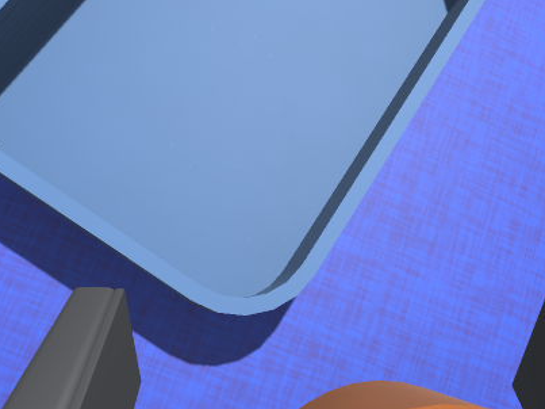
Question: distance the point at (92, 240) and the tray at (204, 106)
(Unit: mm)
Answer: roughly 62 millimeters

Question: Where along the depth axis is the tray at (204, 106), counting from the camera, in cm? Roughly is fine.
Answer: 19 centimeters.

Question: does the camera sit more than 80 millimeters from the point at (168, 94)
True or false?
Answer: True.

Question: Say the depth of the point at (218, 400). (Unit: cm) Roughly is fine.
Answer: I'd say 18 centimeters.

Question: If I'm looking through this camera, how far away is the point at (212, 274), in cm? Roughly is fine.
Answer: I'd say 18 centimeters.

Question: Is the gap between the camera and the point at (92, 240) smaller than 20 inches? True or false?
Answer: True.

